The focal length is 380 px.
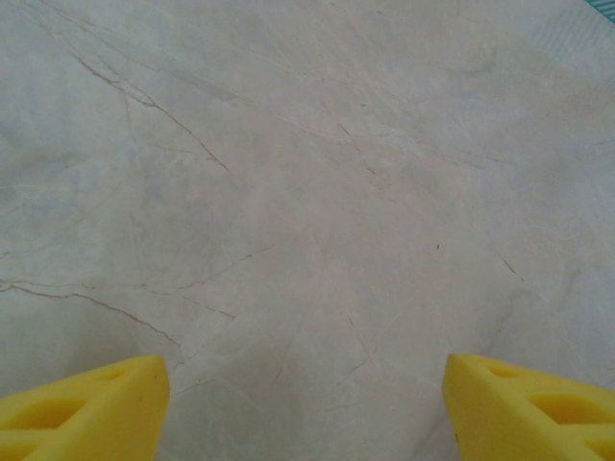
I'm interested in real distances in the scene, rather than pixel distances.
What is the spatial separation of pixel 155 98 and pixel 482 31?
210 mm

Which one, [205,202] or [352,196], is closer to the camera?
[205,202]

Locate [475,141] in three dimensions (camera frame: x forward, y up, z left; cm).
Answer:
(19.7, 4.7, -9.1)

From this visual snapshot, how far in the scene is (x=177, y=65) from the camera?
0.398 ft

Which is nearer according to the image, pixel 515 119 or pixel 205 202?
pixel 205 202

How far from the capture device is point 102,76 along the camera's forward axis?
10.9cm

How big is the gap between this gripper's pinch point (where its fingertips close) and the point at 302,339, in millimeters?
28

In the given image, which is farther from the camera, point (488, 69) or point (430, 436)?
point (488, 69)

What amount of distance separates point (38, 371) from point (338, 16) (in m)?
0.17

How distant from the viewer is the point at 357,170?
0.492ft

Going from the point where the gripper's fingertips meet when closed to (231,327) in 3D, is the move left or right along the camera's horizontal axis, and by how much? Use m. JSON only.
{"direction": "left", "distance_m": 0.022}

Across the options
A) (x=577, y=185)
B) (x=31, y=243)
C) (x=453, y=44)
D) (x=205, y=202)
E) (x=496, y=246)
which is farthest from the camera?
(x=577, y=185)

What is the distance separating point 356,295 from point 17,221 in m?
0.10

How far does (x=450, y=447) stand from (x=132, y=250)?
0.13 meters

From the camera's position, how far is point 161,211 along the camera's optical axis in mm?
108

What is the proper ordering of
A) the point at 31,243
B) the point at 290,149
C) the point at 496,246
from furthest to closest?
the point at 496,246 > the point at 290,149 > the point at 31,243

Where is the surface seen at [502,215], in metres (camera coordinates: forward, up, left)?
(0.193, 0.008, -0.103)

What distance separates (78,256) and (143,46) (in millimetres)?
68

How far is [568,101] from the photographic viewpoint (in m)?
0.27

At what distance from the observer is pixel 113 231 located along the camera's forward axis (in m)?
0.10

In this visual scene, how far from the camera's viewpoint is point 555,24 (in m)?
0.29

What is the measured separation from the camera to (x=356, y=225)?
0.14 metres

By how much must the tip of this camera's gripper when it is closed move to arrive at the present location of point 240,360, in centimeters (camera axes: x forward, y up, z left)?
(1.7, -0.2, 1.9)

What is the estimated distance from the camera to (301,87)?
0.14 meters

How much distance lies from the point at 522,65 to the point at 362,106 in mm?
157

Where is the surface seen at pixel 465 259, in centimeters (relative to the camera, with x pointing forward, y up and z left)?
(17.0, -1.3, -7.4)

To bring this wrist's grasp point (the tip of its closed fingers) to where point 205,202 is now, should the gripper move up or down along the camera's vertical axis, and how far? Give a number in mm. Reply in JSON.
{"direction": "up", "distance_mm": 44}
